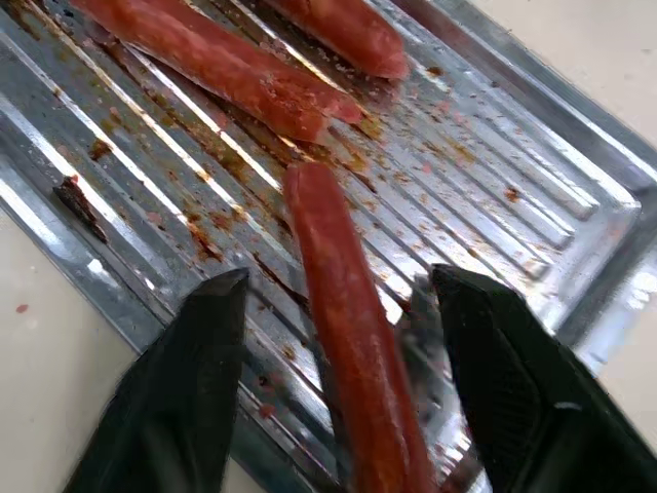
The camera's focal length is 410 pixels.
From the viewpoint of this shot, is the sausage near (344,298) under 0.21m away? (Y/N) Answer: Y.
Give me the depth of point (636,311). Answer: Approximately 0.107m.
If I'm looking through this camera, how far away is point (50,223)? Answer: Approximately 0.103m.
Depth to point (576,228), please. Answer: Approximately 0.123m.
